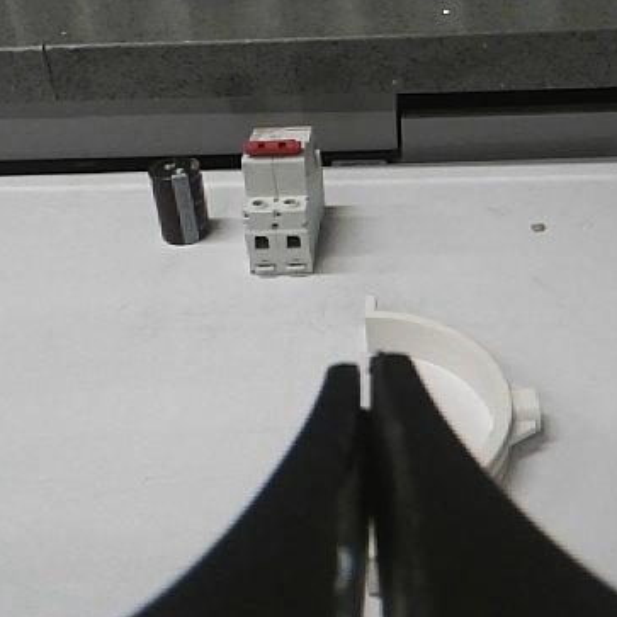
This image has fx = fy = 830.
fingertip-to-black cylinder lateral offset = 0.113 m left
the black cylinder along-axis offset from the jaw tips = 0.361 m
